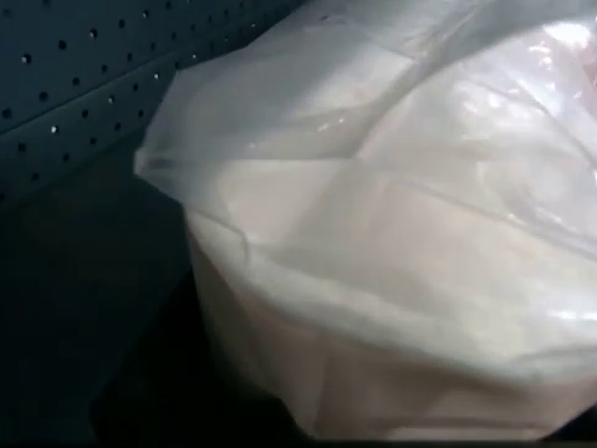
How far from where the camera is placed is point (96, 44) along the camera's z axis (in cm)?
31.0

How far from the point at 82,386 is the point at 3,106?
179 mm

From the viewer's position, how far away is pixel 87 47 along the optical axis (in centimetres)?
30.5

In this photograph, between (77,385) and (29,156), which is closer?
(77,385)

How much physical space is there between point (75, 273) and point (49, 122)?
0.356 feet

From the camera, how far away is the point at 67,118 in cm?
31.1

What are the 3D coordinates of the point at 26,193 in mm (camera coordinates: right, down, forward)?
(-192, -21, 306)

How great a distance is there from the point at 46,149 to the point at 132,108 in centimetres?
7.9

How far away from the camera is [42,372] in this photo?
235 mm

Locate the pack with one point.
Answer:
(412, 237)

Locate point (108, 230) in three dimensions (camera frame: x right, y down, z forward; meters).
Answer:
(-0.135, 0.005, 0.304)

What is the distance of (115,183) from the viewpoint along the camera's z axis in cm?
33.3

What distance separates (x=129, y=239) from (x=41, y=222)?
62 mm

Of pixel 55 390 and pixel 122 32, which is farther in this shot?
pixel 122 32

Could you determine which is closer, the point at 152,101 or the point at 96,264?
the point at 96,264

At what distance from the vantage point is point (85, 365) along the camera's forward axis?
237mm

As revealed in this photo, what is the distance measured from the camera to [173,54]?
14.82 inches

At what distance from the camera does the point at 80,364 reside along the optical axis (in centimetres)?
23.8
